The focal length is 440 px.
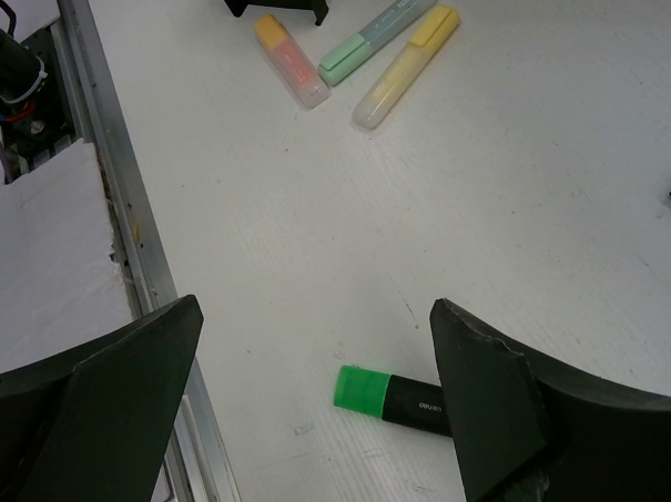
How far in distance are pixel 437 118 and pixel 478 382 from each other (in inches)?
10.55

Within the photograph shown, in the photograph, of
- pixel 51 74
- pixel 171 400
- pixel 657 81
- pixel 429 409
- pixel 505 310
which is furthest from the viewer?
pixel 51 74

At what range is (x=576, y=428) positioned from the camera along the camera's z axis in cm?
6.2

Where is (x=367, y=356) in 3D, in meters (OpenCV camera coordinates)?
(0.021, 0.069, 0.283)

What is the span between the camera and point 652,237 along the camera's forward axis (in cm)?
25.5

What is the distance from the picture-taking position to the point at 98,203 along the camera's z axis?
1.364ft

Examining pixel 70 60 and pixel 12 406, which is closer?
pixel 12 406

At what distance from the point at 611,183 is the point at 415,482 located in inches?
8.68

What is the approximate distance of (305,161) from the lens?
357 millimetres

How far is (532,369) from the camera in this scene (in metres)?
0.09

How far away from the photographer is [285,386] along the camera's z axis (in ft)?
0.96

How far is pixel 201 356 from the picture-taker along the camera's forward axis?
0.32 metres

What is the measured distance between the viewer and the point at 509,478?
0.09 m

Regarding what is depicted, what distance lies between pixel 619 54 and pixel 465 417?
1.016ft

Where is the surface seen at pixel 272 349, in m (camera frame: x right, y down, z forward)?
(-0.045, 0.070, 0.306)

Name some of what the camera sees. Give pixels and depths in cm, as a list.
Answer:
- green cap [361,390]: 26.1 cm
- metal rail [122,209]: 41.1 cm

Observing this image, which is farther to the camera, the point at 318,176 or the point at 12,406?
the point at 318,176

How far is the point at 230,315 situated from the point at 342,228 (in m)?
0.11
